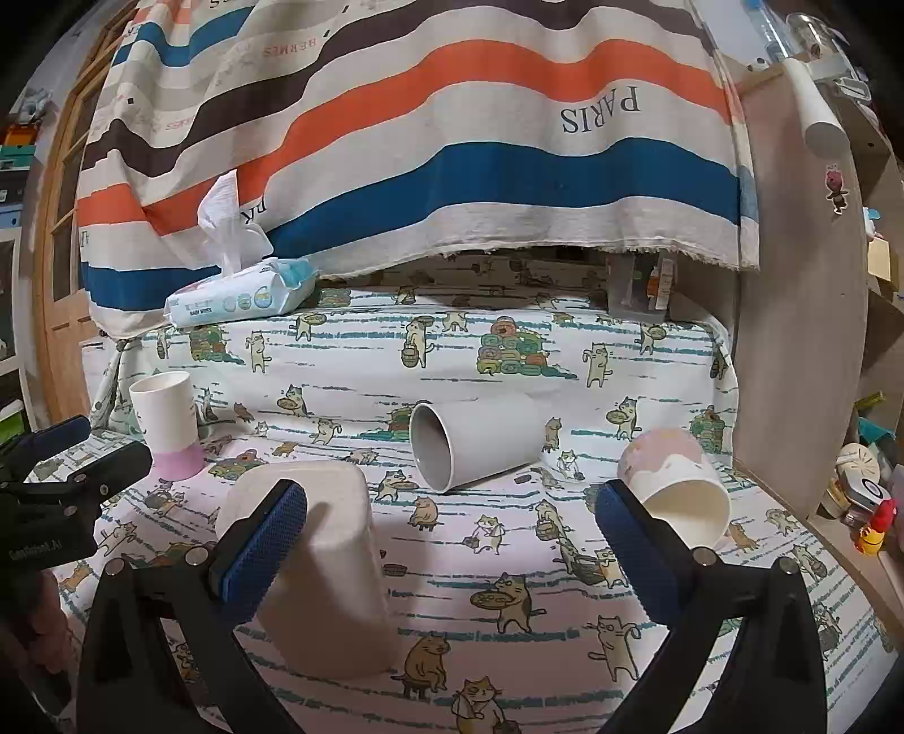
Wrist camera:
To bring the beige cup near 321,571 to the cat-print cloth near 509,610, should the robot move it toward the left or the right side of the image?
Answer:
right
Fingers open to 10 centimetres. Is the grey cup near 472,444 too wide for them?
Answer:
no
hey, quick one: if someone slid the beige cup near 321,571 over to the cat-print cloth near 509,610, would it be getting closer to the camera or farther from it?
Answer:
farther
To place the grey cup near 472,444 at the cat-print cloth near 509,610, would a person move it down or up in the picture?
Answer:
down
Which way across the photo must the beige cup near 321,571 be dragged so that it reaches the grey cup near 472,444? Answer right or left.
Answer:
right
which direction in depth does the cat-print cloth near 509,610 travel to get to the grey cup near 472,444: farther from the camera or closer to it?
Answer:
farther
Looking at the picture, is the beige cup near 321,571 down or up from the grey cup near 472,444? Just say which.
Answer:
down
